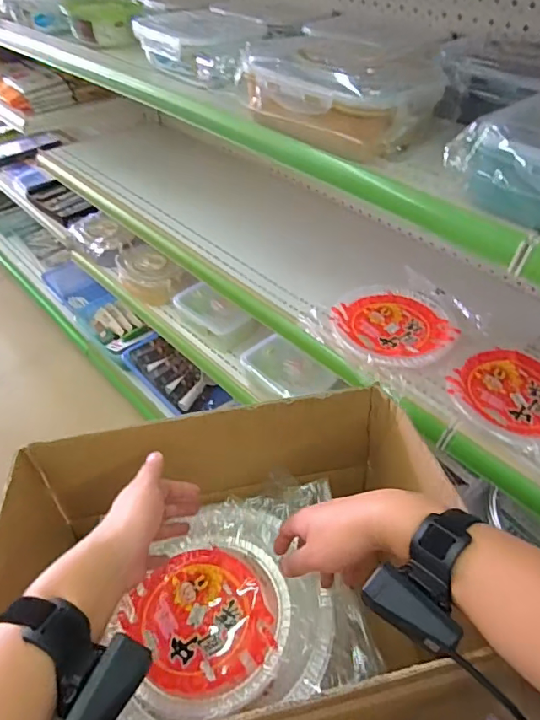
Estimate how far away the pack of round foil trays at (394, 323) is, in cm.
73.8
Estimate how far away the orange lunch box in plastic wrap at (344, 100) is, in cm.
57.9
